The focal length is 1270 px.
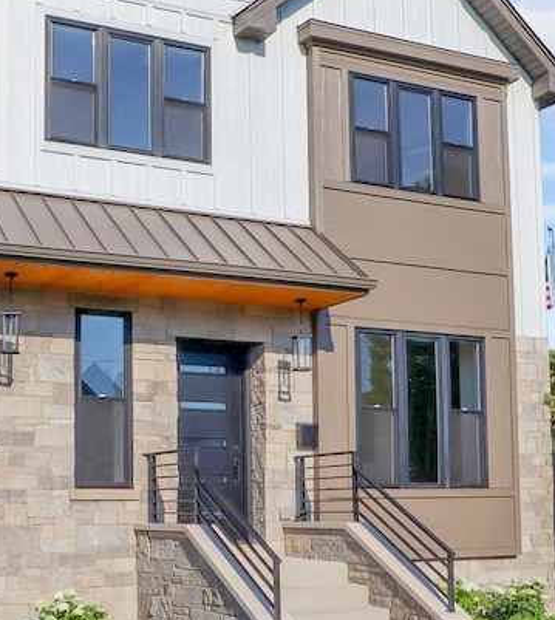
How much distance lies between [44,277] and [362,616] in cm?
467

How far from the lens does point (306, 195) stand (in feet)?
50.5

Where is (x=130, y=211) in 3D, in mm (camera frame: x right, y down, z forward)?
(-1616, -1088, 13897)

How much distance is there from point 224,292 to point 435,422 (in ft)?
11.5

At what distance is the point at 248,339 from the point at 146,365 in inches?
54.3

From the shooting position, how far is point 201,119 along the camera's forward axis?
14724 millimetres

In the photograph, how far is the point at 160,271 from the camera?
43.0 feet

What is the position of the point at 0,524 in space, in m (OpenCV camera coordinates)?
(-2.78, 2.16, 12.78)

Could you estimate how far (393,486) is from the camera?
15.5 metres

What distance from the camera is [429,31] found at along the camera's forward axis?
1655cm

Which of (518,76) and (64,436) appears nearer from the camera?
(64,436)

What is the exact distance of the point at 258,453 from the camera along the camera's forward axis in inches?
579

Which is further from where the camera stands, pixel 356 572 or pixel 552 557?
pixel 552 557

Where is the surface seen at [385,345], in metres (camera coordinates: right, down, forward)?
(1.32, 0.43, 15.73)

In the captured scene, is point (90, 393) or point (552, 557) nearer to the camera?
point (90, 393)

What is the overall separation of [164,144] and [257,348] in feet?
8.53

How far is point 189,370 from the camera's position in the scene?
14585 mm

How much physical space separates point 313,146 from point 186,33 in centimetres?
207

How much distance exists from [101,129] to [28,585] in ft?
16.2

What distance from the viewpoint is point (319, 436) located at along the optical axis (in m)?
14.9

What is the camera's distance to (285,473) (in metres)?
14.7
